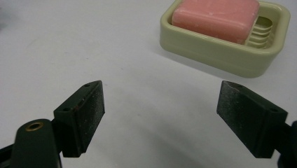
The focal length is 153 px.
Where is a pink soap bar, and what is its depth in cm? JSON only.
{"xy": [215, 16], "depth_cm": 14.7}
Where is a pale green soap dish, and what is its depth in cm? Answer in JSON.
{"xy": [224, 53], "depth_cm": 14.9}
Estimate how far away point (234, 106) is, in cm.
8.5
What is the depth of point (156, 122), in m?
0.143
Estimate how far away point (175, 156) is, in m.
0.126
